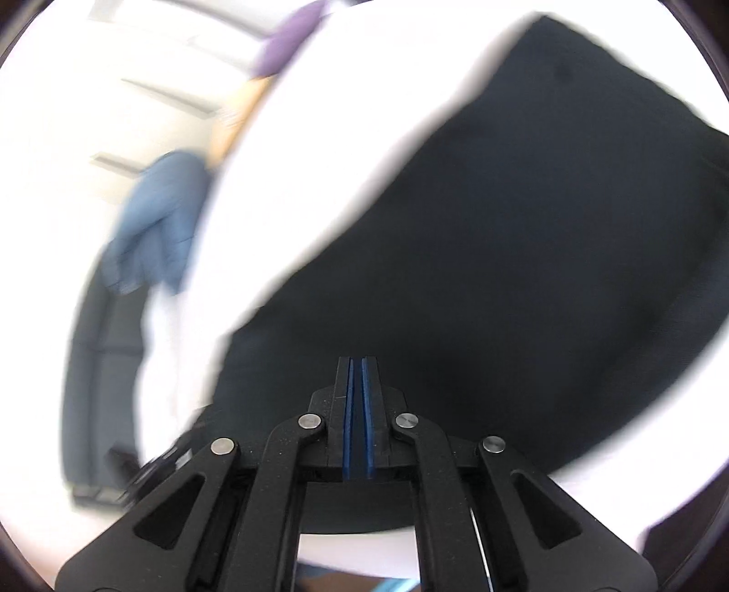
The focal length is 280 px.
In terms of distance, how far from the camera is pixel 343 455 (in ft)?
0.232

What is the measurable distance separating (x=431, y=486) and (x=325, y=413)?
0.047 metres

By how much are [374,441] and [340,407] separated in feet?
0.070

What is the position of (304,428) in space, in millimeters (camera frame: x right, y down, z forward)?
(-17, 39, 77)

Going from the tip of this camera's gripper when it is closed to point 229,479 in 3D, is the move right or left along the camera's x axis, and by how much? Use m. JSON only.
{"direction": "left", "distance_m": 0.035}

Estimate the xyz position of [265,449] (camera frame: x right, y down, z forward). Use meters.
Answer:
(-0.026, 0.042, 0.066)

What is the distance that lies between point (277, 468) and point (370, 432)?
3.2 cm

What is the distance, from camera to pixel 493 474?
0.184ft

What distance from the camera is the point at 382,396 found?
9.8cm

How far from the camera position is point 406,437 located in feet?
0.244

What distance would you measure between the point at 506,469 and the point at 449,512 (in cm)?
2.3

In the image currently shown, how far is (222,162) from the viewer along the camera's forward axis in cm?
92.9

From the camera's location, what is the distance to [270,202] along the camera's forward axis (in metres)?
0.369

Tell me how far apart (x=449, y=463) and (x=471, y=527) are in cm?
2.1

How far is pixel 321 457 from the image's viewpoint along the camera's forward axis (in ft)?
0.230

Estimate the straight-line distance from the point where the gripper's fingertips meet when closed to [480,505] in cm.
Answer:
8.3

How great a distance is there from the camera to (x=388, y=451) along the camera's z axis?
72mm

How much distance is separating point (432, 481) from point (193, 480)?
0.061 metres

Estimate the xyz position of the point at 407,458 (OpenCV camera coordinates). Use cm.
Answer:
(1.3, 4.5, 6.9)

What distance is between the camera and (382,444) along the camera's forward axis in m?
0.074
